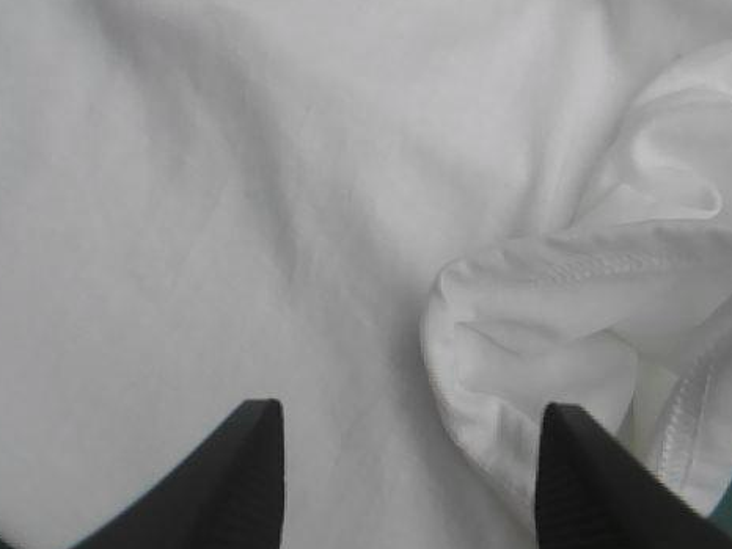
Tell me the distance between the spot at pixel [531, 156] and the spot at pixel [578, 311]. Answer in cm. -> 5.2 centimeters
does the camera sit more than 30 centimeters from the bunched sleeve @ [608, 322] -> No
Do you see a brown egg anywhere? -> No
